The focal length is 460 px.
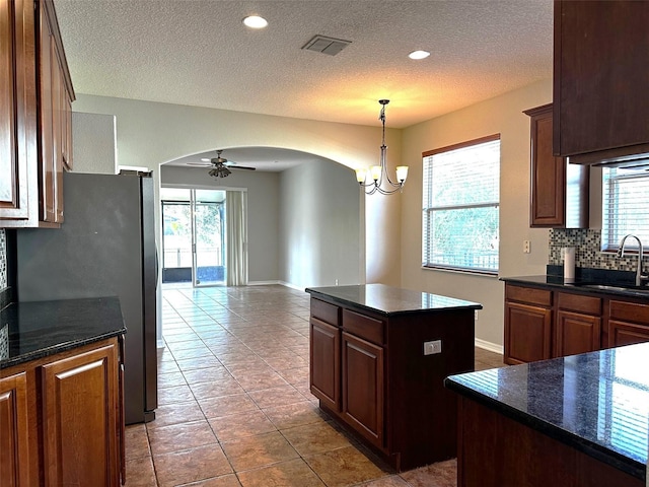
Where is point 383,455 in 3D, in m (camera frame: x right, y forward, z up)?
(0.34, 2.61, -1.21)

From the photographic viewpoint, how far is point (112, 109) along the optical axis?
4.86m

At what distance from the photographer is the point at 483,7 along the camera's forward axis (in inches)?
114

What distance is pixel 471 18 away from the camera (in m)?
3.05

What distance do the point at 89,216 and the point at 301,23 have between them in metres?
1.92

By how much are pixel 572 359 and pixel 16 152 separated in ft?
6.85

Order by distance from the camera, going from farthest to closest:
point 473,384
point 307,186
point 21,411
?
point 307,186, point 21,411, point 473,384

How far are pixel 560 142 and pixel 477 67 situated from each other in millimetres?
3452

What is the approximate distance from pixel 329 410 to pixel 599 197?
2.93 m

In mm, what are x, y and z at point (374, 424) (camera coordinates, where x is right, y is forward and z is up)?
(283, 2562, -1019)

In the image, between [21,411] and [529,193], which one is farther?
[529,193]

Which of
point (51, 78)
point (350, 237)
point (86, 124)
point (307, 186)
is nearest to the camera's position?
point (51, 78)

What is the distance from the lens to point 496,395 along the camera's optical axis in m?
1.17

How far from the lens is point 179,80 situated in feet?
14.2

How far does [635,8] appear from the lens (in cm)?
77

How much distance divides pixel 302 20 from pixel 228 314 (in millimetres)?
5045

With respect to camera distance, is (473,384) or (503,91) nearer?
(473,384)

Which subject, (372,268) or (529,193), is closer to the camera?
(529,193)

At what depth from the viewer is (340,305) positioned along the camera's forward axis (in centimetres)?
292

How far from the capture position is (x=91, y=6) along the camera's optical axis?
9.47 ft

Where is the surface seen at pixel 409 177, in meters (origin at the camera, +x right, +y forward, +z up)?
(1.16, 6.21, 0.91)

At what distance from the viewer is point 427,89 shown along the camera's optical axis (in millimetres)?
4598

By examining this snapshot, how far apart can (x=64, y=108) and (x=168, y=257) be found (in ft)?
27.8
